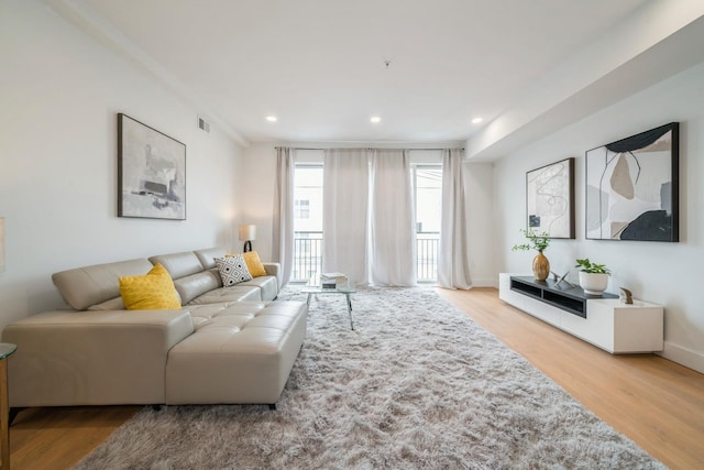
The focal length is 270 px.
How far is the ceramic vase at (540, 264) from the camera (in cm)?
343.2
